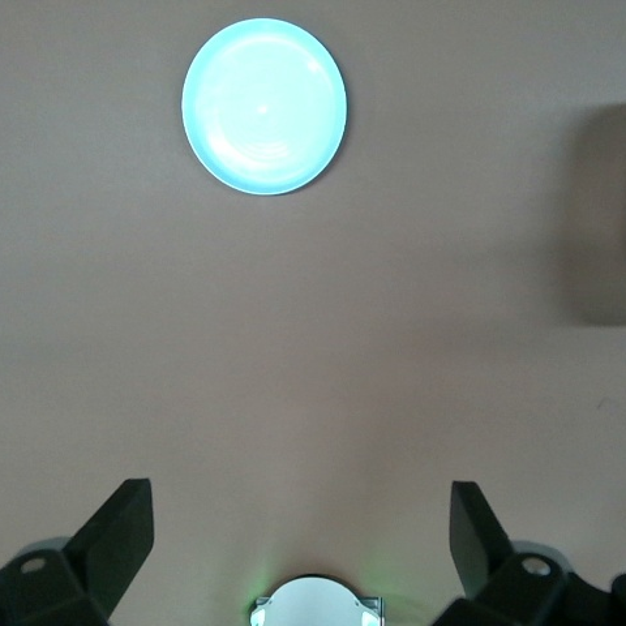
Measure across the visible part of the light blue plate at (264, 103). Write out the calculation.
Real span ≈ 18.5 cm
Edge pixels: (181, 106), (346, 106)
Apparent span = 346 − 181 = 165 px
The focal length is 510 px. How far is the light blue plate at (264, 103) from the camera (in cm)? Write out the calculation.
Distance from the camera = focal length × real span / apparent span = 510 × 18.5 / 165 = 57.2 cm
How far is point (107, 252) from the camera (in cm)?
62.9
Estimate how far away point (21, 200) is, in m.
0.618
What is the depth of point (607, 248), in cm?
60.1
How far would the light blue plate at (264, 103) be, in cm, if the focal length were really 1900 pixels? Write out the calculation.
Distance from the camera = focal length × real span / apparent span = 1900 × 18.5 / 165 = 213.0 cm
